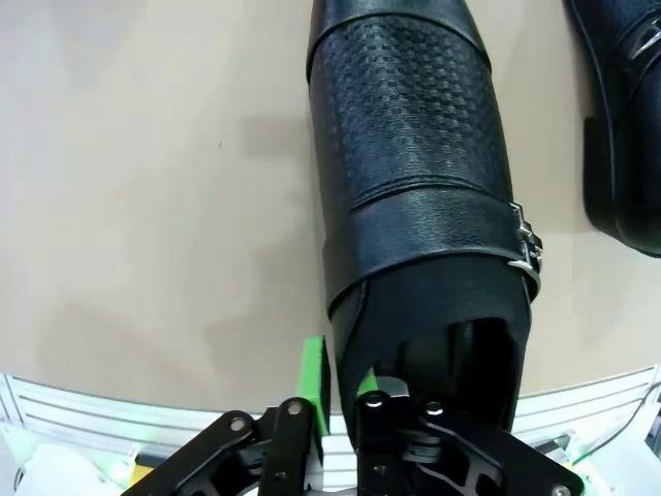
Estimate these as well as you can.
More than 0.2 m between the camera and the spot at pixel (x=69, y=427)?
yep

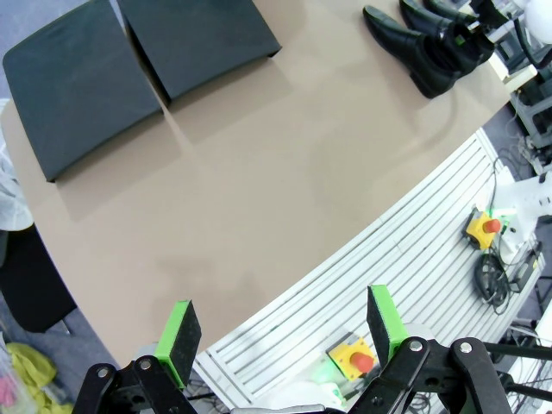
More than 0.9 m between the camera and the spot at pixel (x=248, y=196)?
nope

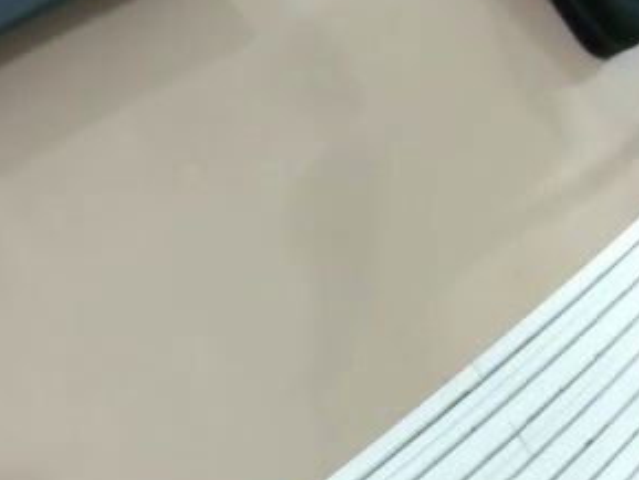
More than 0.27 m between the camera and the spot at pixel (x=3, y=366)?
yep

